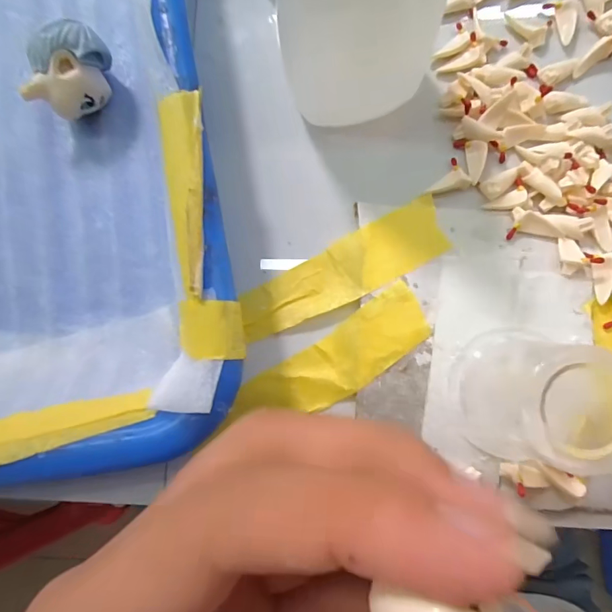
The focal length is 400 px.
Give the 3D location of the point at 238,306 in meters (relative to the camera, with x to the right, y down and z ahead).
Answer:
(-0.018, 0.000, 0.106)

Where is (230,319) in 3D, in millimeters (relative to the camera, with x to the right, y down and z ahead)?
(-19, 4, 104)

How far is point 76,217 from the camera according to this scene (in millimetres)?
135

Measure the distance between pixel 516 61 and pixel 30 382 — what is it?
187 millimetres

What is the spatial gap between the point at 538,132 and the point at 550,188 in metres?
0.020

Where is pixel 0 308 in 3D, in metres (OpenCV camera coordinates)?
(-0.101, 0.001, 0.132)

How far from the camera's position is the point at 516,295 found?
12.3cm

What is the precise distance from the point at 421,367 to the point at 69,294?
116 millimetres

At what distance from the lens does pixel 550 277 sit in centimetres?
12.4

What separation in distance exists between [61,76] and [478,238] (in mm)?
138

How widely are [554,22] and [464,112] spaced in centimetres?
4.8

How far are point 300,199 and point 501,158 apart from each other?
2.69 inches

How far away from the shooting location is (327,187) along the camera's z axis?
0.136 m

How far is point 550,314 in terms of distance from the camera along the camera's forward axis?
12.2 cm

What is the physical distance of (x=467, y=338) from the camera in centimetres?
12.2

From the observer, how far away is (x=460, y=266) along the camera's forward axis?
0.126m

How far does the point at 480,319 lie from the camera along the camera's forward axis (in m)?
0.123

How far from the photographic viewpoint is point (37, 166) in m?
0.137
